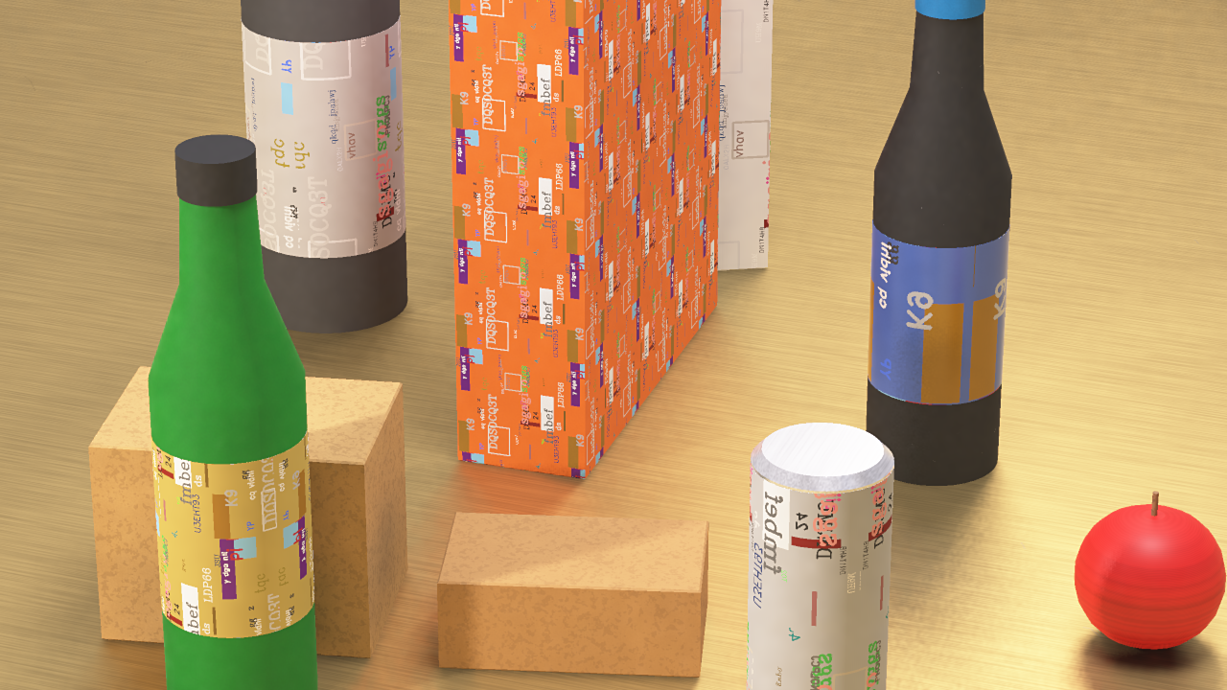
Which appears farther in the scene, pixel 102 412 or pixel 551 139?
pixel 102 412

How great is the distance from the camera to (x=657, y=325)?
5.408 feet

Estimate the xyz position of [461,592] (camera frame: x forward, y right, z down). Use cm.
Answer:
(140.3, -6.1, 9.9)

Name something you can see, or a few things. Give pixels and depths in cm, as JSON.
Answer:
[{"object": "box", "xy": [573, 594], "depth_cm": 140.0}]

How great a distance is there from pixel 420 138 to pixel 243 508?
64.3 cm

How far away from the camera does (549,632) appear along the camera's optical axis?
1.408 meters

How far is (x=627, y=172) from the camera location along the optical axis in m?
1.571

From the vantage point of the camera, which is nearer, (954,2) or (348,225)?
(954,2)

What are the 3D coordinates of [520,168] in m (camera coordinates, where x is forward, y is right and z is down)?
(1.519, -0.040, -0.076)

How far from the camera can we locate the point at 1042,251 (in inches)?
71.22

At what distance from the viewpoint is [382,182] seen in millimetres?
1698

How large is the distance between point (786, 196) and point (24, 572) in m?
0.543

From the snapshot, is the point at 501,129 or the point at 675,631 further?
the point at 501,129

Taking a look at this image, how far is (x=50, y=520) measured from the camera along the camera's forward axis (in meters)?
1.536

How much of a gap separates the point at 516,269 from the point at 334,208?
178 millimetres

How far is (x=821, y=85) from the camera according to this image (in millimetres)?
2032

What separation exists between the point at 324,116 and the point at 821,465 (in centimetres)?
46.5

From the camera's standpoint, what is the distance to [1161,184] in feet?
6.210
